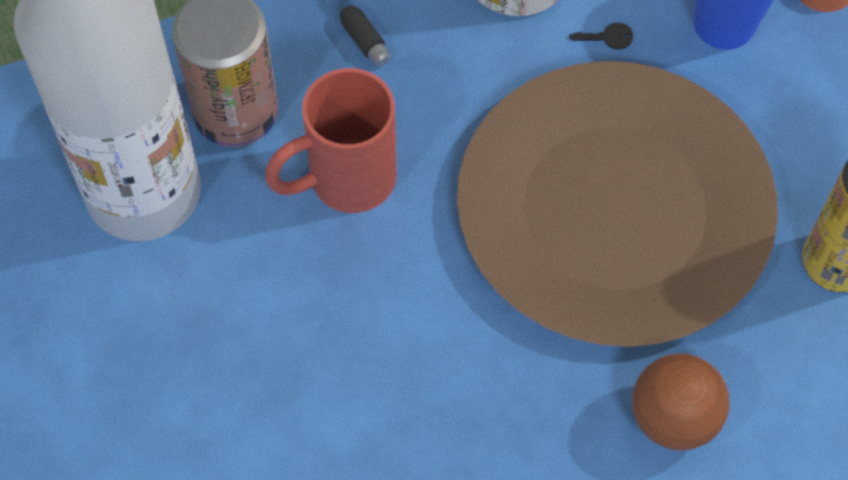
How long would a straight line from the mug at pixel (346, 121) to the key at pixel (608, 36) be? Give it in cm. Roughly 22.6 cm.
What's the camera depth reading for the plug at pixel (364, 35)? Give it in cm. It's roughly 124.5 cm from the lens.
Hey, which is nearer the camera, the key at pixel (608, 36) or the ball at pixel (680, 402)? The ball is in front.
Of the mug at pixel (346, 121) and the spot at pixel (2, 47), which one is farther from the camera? The more distant is the spot at pixel (2, 47).
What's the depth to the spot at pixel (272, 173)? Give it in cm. 113.6 cm from the camera.
